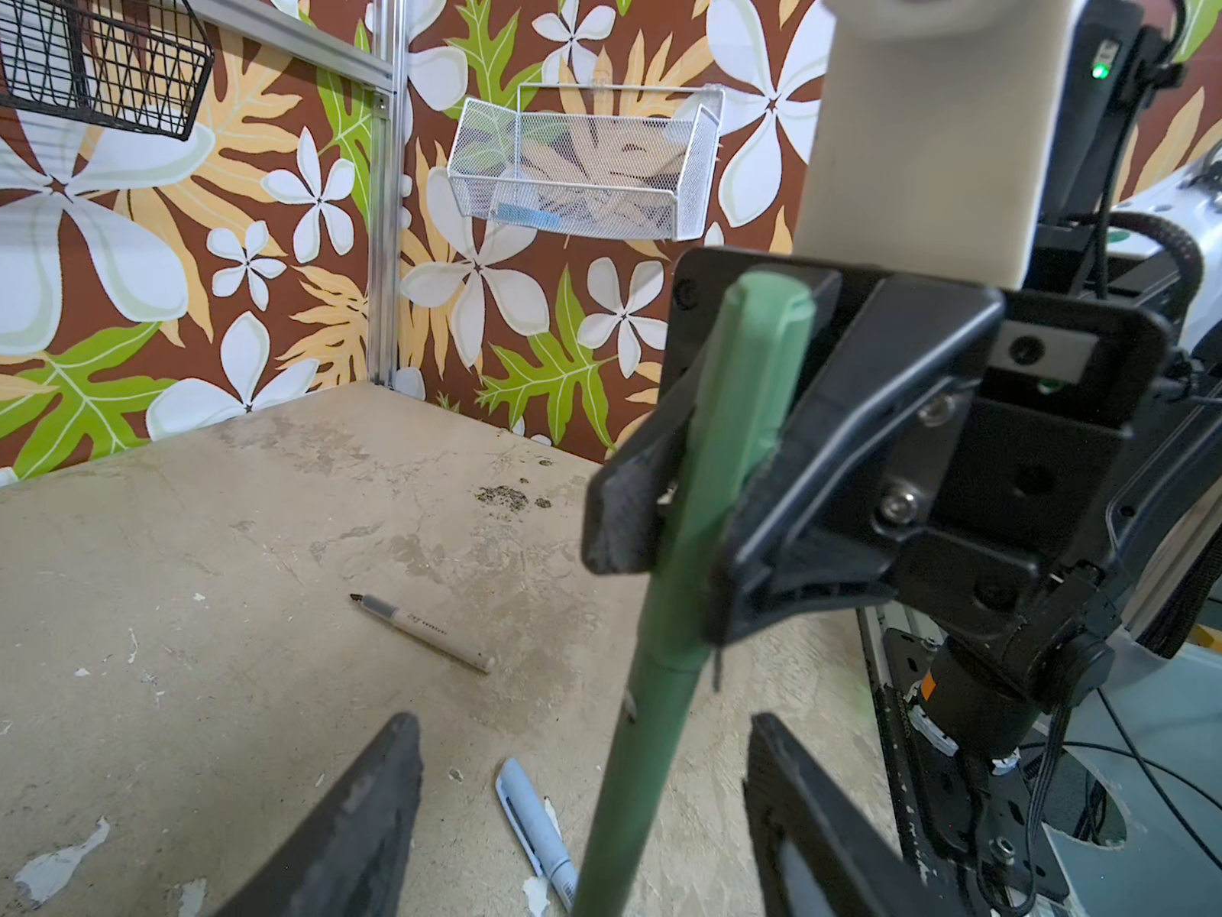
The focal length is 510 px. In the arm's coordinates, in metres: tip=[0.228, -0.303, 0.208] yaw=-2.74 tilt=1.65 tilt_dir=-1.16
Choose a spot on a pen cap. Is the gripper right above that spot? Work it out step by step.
Pen cap: pixel (741, 396)
Where the gripper would land: (579, 750)
Offset right in the image: about 0.011 m
Offset up in the image: about -0.002 m
Image right, in the arm's axes = (cos(yaw), sin(yaw)) = (cos(-2.74), sin(-2.74)) = (-0.920, -0.391)
Image up, in the arm's axes = (-sin(yaw), cos(yaw)) = (0.391, -0.920)
Move = offset right * image right + offset up * image up = 0.011 * (-0.920, -0.391) + (-0.002) * (0.391, -0.920) = (-0.011, -0.002) m
Goal = tip + move = (0.228, -0.303) + (-0.011, -0.002) = (0.217, -0.305) m
Distance to move = sqrt((-0.011)^2 + (-0.002)^2) = 0.011 m
Lined up (within 0.02 m)? 0.011 < 0.02, so yes
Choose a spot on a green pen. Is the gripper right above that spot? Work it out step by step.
Green pen: pixel (648, 762)
Where the gripper would land: (579, 750)
Offset right in the image: about 0.011 m
Offset up in the image: about -0.004 m
Image right, in the arm's axes = (cos(yaw), sin(yaw)) = (cos(-2.74), sin(-2.74)) = (-0.920, -0.391)
Image up, in the arm's axes = (-sin(yaw), cos(yaw)) = (0.391, -0.920)
Move = offset right * image right + offset up * image up = 0.011 * (-0.920, -0.391) + (-0.004) * (0.391, -0.920) = (-0.012, -0.001) m
Goal = tip + move = (0.228, -0.303) + (-0.012, -0.001) = (0.216, -0.304) m
Distance to move = sqrt((-0.012)^2 + (-0.001)^2) = 0.012 m
Lined up (within 0.02 m)? 0.012 < 0.02, so yes
